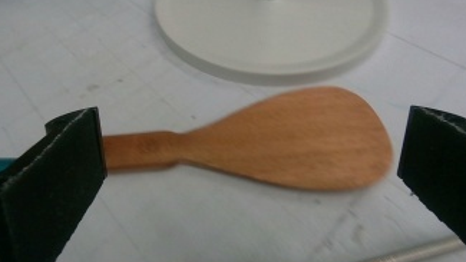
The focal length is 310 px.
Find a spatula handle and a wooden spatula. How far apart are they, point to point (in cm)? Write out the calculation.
Spatula handle: pixel (136, 152), depth ~ 18.6 cm
Wooden spatula: pixel (306, 141), depth ~ 18.8 cm
Offset in the image plane ~ 10.2 cm
Depth offset = 18.8 - 18.6 = 0.2 cm
Straight-line distance = sqrt(offset in the image plane**2 + depth offset**2) = sqrt(10.2**2 + 0.2**2) = 10.2 cm
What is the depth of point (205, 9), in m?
0.275
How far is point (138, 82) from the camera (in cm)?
23.6
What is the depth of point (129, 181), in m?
0.185
